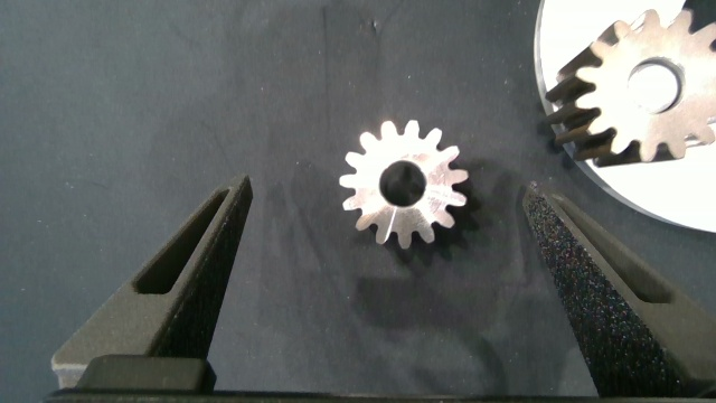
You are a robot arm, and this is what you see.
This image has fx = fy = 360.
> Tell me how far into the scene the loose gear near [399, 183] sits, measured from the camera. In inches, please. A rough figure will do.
6 inches.
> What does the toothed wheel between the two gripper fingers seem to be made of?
It seems to be made of shiny metal.
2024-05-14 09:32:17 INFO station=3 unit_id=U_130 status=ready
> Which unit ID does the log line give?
The log line gives the unit ID U_130.
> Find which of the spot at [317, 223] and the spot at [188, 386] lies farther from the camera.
The spot at [317, 223].
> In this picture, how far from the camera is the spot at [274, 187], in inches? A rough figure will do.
6 inches.
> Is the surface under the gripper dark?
Yes, the surface under the gripper is dark.
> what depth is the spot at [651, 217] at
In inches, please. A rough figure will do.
5 inches.
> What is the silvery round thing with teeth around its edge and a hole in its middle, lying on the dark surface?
It is a gear.
